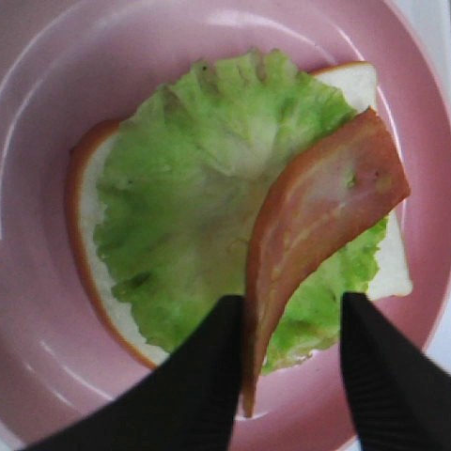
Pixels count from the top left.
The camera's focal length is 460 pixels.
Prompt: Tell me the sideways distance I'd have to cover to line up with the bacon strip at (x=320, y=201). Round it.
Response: 1 centimeter to the right

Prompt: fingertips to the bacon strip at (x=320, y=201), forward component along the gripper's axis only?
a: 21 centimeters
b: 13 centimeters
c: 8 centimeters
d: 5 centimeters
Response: d

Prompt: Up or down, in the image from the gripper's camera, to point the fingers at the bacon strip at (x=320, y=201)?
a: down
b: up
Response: b

